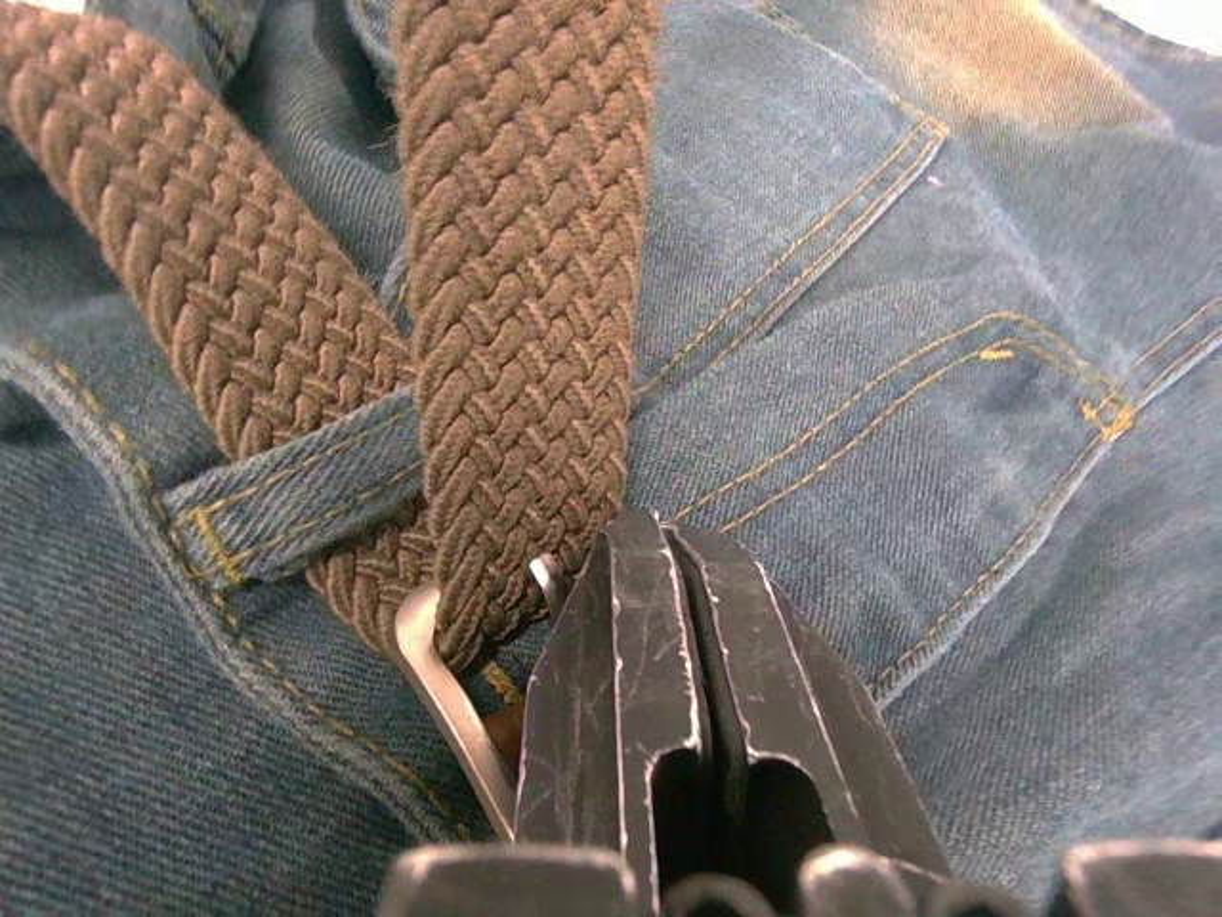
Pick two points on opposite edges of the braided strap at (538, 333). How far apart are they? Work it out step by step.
True size ≈ 2.7 cm
Opposite edges: (413, 333), (631, 333)
Apparent size = 631 − 413 = 218 px
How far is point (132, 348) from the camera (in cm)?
9.6
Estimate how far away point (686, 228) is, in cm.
16.1
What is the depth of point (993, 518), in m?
0.14
